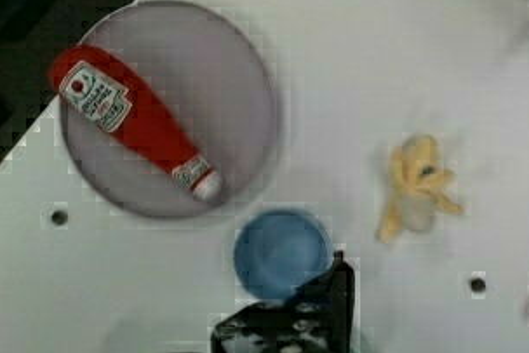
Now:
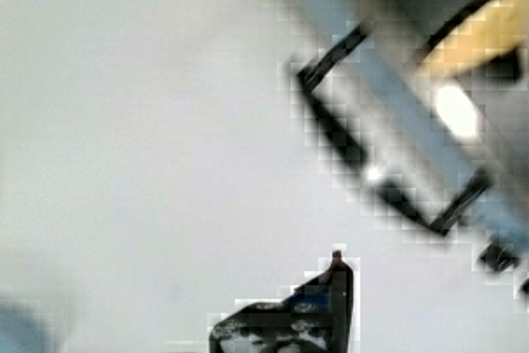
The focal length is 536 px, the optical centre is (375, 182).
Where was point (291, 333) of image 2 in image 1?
on the gripper
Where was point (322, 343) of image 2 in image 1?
on the gripper
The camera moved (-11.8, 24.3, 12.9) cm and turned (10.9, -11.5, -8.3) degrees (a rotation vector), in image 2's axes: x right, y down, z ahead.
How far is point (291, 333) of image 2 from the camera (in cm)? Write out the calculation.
Same point in image 1: it moves with the camera, so can't triangulate
Depth by eye ~ 10.8 cm
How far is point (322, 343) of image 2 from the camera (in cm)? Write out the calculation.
Same point in image 1: it moves with the camera, so can't triangulate
Depth by eye ~ 10.7 cm
